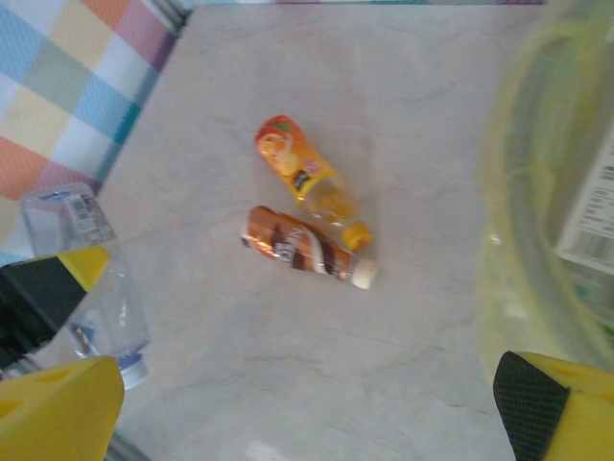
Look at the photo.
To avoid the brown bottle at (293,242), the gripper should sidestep right.
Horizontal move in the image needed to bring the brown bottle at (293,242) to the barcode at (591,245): right.
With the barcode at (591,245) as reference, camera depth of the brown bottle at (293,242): farther.
